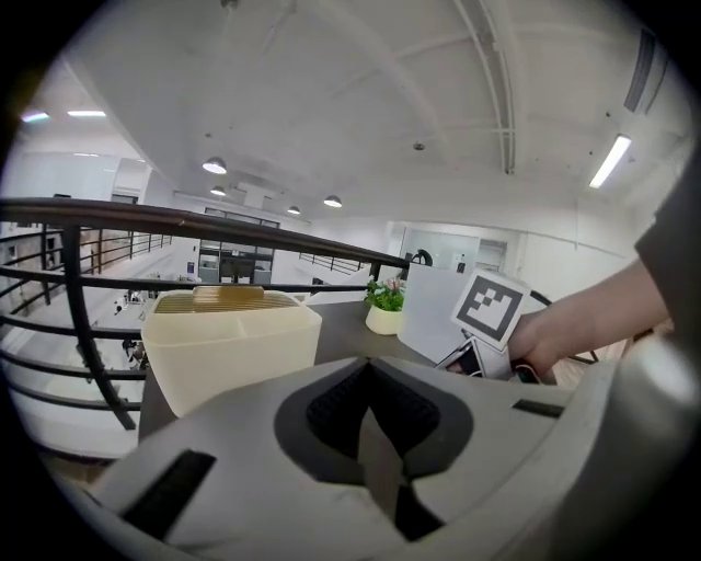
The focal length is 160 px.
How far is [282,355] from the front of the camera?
0.654ft

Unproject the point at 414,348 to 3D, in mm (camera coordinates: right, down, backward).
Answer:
(137, 193, -407)

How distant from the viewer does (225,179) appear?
11.925 feet

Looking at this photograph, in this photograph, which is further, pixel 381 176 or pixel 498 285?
pixel 381 176

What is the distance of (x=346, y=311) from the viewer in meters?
0.634

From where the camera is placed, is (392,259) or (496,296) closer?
(496,296)

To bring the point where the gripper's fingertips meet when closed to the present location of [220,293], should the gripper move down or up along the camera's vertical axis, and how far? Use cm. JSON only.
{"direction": "up", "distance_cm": 2.9}

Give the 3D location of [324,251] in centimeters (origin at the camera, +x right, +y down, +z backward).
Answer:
(-17.0, -11.3, -71.7)

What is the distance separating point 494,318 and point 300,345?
9.47 inches

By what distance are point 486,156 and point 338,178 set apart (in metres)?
3.630

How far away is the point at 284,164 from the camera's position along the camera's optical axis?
12.186 ft

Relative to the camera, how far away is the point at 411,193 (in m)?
3.701

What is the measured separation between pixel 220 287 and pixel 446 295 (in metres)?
0.439

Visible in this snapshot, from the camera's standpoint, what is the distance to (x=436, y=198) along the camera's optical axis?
11.106ft

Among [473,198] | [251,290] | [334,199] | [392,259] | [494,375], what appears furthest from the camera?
[334,199]

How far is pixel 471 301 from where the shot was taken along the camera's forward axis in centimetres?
16.3

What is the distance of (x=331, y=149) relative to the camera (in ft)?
10.288

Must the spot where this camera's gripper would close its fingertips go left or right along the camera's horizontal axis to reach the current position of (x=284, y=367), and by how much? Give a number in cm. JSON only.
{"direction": "left", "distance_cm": 12.0}

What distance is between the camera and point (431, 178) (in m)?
3.420

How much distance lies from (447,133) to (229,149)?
4865mm

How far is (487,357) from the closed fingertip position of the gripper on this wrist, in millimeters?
138

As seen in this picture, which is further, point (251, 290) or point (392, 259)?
point (392, 259)

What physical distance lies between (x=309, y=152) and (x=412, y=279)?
4338 millimetres

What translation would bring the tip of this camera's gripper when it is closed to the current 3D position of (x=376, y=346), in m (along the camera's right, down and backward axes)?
(0.027, 0.131, -0.301)

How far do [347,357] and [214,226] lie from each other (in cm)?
55.8

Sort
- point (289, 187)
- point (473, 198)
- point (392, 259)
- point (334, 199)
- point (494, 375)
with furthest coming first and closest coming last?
1. point (289, 187)
2. point (334, 199)
3. point (473, 198)
4. point (392, 259)
5. point (494, 375)

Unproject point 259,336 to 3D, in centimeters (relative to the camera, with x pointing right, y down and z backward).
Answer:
(-12.8, 7.5, -17.7)
